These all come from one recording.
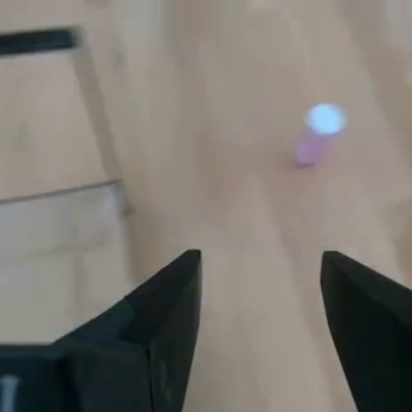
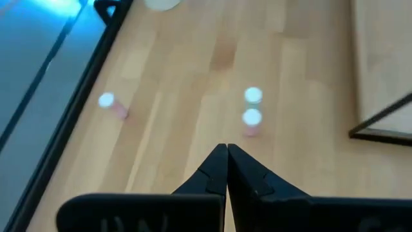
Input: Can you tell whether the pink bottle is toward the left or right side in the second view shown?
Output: left
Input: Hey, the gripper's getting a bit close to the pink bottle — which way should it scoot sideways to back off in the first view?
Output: left
